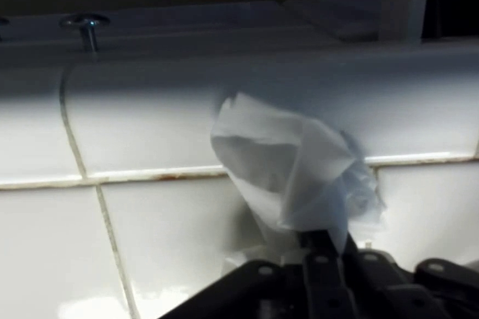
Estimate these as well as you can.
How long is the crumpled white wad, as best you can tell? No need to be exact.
70mm
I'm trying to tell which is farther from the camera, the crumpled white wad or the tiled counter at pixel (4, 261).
The tiled counter
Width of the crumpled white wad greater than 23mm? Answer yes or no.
Yes
